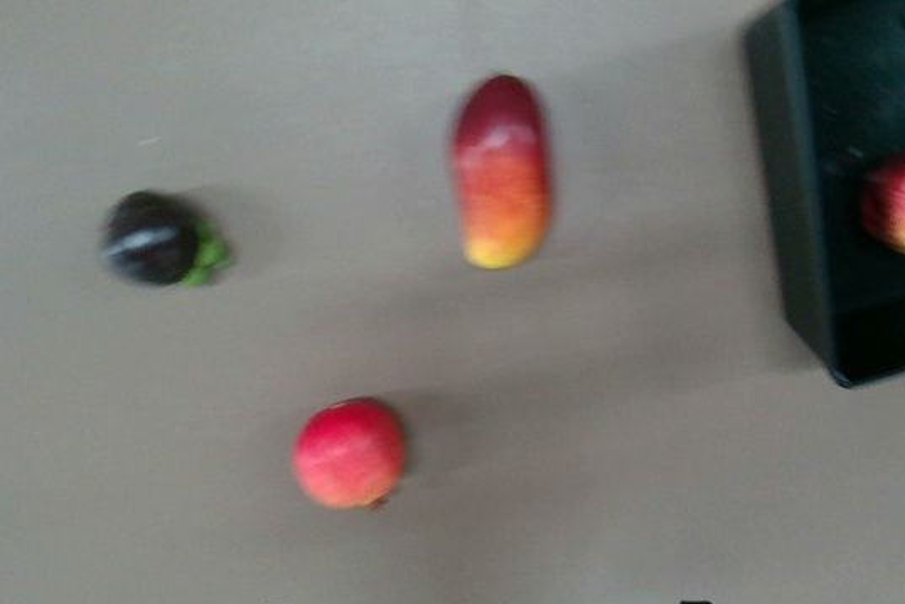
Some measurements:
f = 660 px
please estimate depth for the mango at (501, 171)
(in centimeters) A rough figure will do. 40 cm
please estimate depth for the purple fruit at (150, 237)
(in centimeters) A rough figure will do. 41 cm
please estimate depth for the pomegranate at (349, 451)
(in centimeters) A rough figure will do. 46 cm
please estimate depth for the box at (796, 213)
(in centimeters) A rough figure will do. 41 cm
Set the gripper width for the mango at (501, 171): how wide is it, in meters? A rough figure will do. 0.06 m
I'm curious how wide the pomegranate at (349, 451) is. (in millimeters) 82 mm
